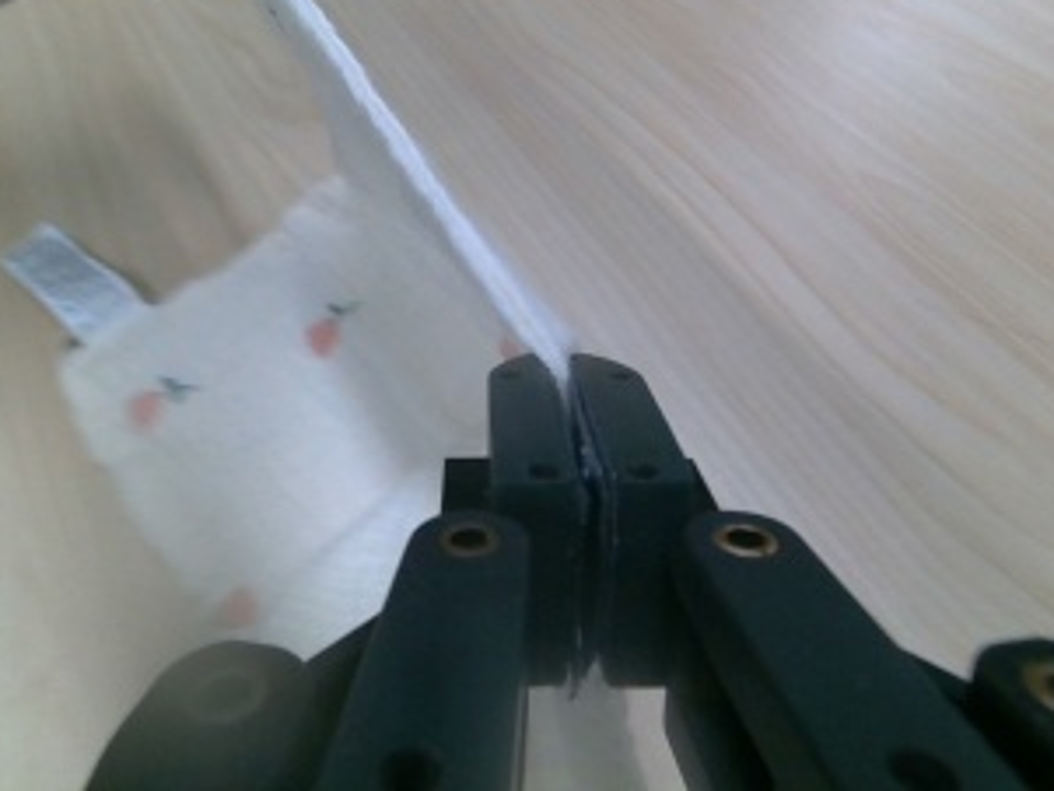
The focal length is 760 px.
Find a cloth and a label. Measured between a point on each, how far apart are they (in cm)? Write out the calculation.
Cloth: pixel (281, 386), depth ≈ 28.8 cm
Label: pixel (71, 285), depth ≈ 33.7 cm
Gap in the image plane ≈ 11.6 cm
Depth gap = 33.7 - 28.8 = 4.9 cm
Distance = sqrt(gap in the image plane^2 + depth gap^2) = sqrt(11.6^2 + 4.9^2) = 12.6 cm
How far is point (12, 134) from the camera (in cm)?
40.1
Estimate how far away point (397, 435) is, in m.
0.27
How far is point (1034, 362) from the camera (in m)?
0.25
